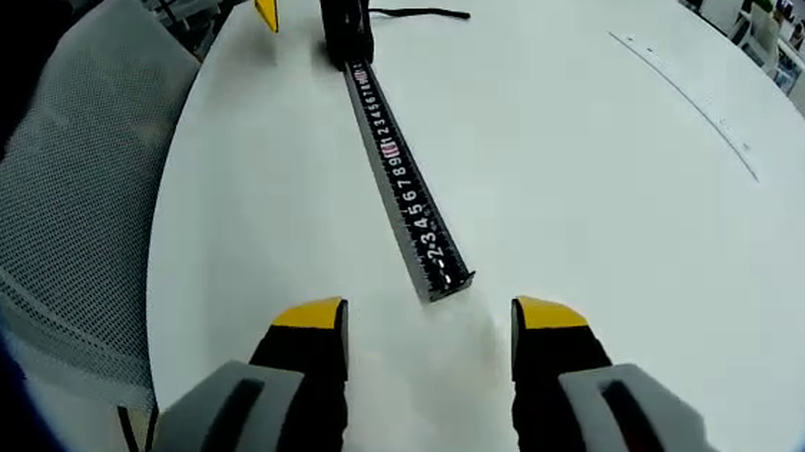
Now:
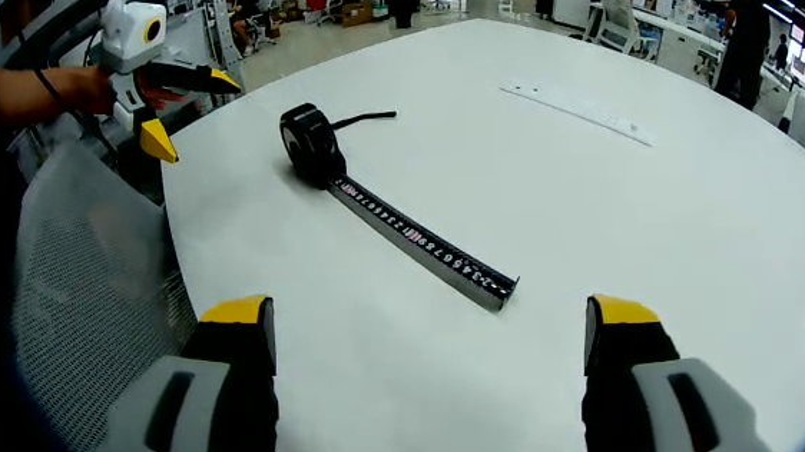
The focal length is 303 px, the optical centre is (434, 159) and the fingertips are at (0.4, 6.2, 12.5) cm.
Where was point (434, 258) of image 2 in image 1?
[392, 188]
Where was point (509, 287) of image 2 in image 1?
[459, 280]
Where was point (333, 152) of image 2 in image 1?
[361, 30]
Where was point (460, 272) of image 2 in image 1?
[410, 223]
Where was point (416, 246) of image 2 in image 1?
[382, 164]
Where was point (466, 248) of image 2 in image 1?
[440, 196]
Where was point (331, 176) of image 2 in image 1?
[352, 58]
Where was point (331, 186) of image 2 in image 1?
[346, 68]
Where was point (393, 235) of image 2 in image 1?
[369, 140]
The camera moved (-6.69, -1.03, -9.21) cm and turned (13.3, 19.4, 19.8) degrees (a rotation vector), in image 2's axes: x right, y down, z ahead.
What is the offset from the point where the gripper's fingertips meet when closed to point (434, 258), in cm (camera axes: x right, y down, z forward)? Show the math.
In image 1: (392, 188)
Lens distortion: small
Without the rotation = (392, 188) rotated by (-13.3, -19.4, -19.8) degrees = (302, 303)
Shift in x = 302 - 434 = -132 px
Pixels from centre = 302 - 434 = -132 px
Depth = (focal length · move right - pixels from centre · move ahead) / shift = (303 · (-6.69) - (-132) · (-9.21)) / (-132) = (-2027.07 - 1215.72) / (-132) = -3242.79 / (-132) = 24.6 cm
Right of the camera ≈ 0.0 cm
Down from the camera ≈ 8.3 cm
From the fingertips = (right, down, depth) - fingertips = (0.0, 8.3, 24.6) - (0.4, 6.2, 12.5) = (-0.4, 2.1, 12.1) cm
Would closing now pinch that exact spot? no
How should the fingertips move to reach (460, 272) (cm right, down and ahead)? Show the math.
In image 1: (410, 223)
Lens distortion: small
Without the rotation = (410, 223) rotated by (-13.3, -19.4, -19.8) degrees = (336, 334)
Shift in x = 336 - 460 = -124 px
Pixels from centre = 336 - 434 = -98 px
Depth = (focal length · move right - pixels from centre · move ahead) / shift = (303 · (-6.69) - (-98) · (-9.21)) / (-124) = (-2027.07 - 902.58) / (-124) = -2929.65 / (-124) = 23.6 cm
Right of the camera ≈ 2.1 cm
Down from the camera ≈ 9.3 cm
From the fingertips = (right, down, depth) - fingertips = (2.1, 9.3, 23.6) - (0.4, 6.2, 12.5) = (1.7, 3.1, 11.1) cm
Would closing now pinch that exact spot? no
